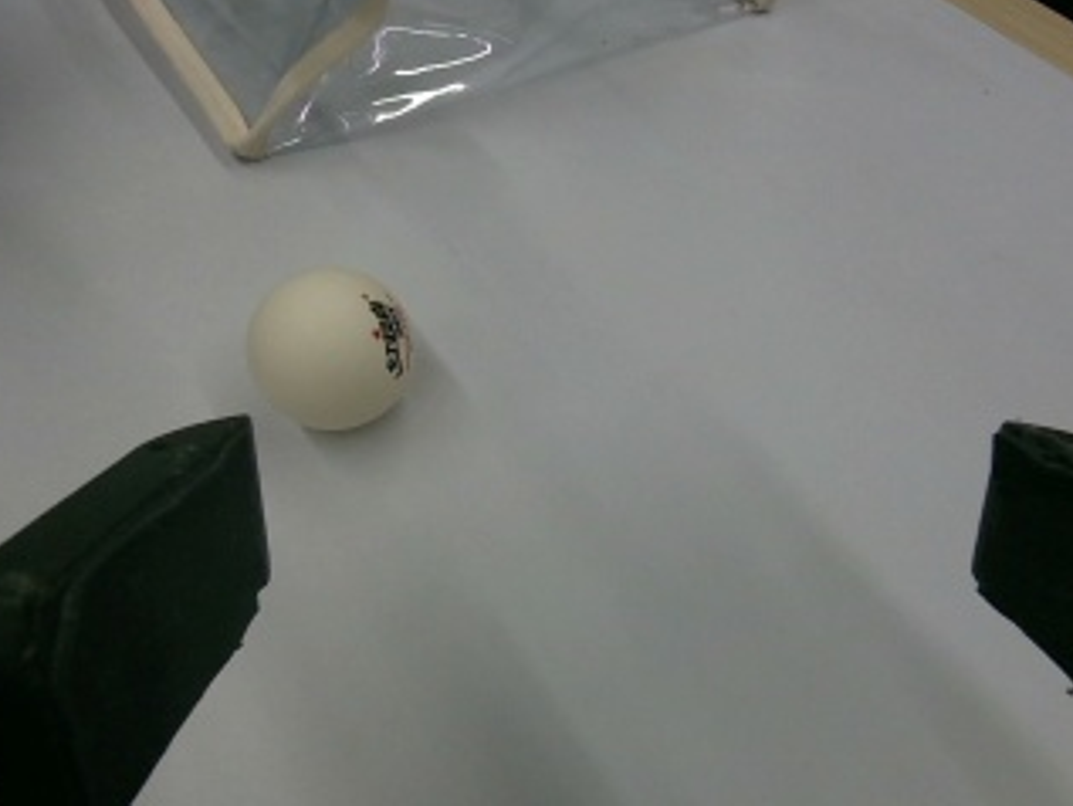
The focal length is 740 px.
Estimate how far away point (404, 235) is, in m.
0.234
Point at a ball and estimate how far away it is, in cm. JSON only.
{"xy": [333, 350], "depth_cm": 16.4}
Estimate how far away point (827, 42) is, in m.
0.325
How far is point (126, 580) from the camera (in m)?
0.061
